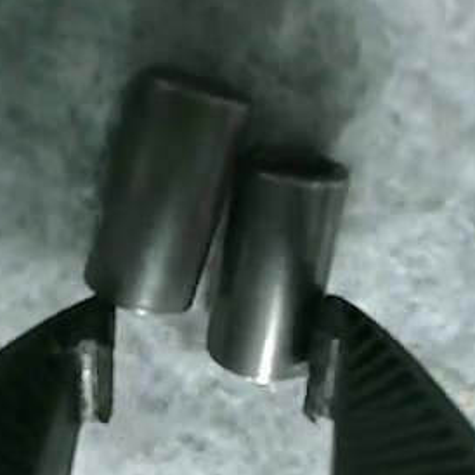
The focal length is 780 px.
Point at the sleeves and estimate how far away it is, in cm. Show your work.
Location: (165, 212)
Edge pixels: (138, 309), (191, 76)
Span in pixels = √((191 − 138)² + (309 − 76)²) = 239 px
Actual span ≈ 3.4 cm
Distance = focal length × actual span ÷ span in pixels = 780 × 3.4 ÷ 239 = 11.1 cm
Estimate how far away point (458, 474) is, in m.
0.089
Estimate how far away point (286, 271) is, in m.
0.115
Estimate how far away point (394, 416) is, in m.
0.098
